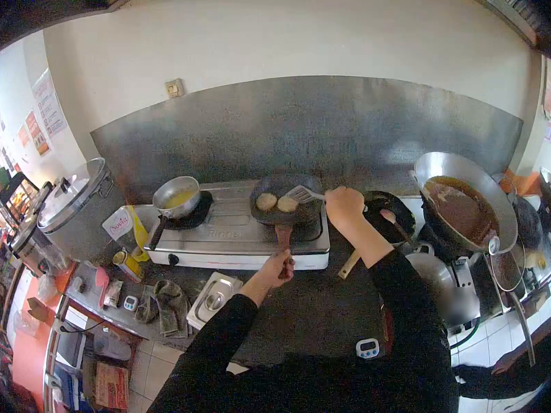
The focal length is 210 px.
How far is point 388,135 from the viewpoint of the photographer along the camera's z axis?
851 mm

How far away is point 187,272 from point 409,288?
77.8cm

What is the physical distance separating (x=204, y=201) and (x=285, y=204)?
0.329 m

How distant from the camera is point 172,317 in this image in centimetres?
58.7

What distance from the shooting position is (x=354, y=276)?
58.9 centimetres

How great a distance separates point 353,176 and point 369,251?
2.404ft

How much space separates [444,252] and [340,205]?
1.759 feet

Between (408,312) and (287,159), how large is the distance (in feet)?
2.665

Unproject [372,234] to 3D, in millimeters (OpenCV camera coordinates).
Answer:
(181, 53, 364)

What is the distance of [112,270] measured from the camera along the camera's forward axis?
69.3 centimetres

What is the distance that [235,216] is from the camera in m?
0.787

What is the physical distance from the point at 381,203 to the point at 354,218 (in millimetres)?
586

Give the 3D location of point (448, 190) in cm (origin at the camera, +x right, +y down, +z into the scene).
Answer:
(72.6, -6.4, 66.4)

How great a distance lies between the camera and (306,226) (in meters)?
0.700

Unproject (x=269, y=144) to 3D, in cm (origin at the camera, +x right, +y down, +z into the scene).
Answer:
(-2.8, -28.4, 95.1)

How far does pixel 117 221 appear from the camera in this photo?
66.6 cm

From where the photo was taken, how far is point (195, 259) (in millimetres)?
730

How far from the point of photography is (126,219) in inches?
27.24
